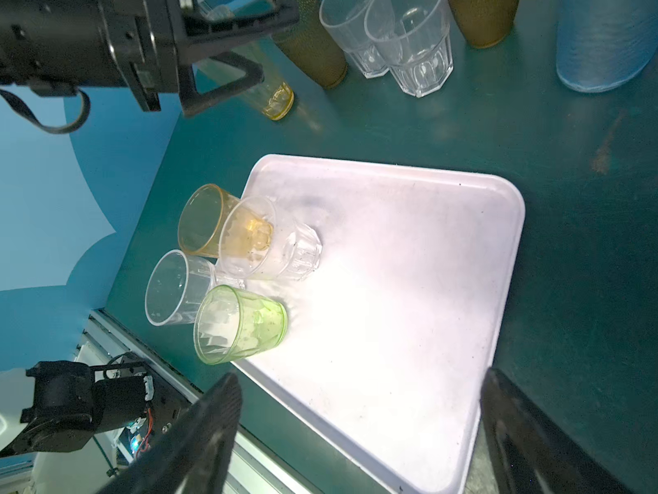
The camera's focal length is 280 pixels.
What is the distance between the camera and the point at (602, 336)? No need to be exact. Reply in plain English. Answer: The point at (602, 336) lies at roughly 0.19 m from the camera.
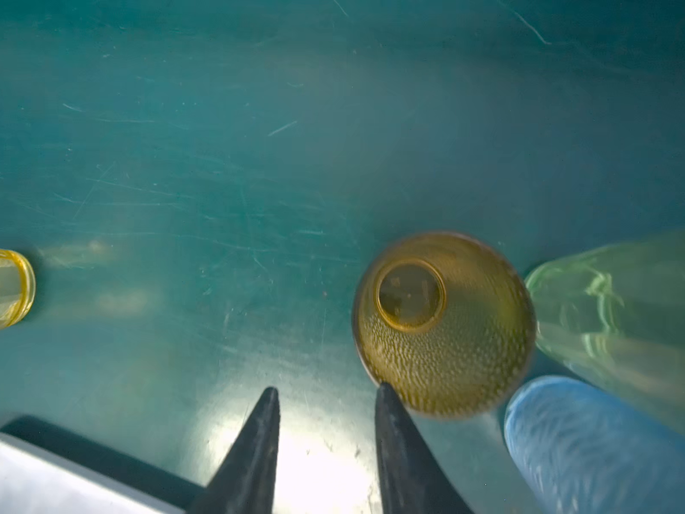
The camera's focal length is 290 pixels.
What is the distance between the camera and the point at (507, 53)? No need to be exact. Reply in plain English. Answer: The point at (507, 53) lies at roughly 0.20 m from the camera.
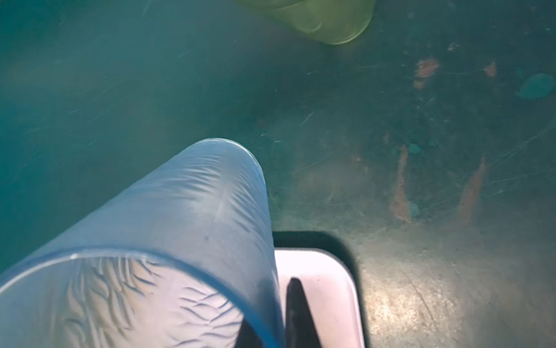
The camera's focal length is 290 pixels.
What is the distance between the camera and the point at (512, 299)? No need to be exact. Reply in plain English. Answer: The point at (512, 299) lies at roughly 0.23 m from the camera.
